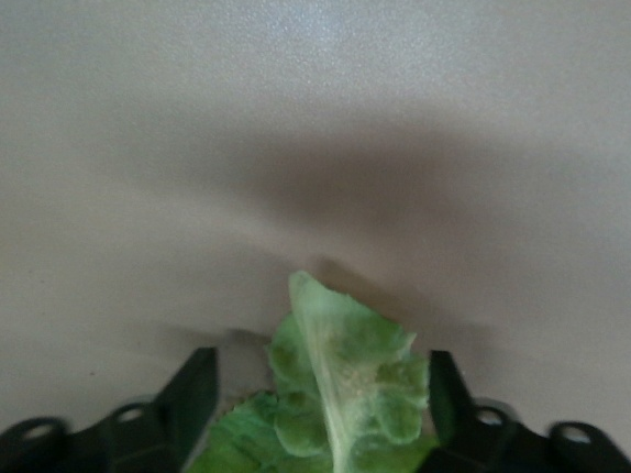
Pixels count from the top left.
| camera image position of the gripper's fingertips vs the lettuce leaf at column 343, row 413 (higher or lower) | higher |
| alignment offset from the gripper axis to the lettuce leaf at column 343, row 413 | 0.7 cm to the right; 0.7 cm down |
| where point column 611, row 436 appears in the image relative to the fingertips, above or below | below |
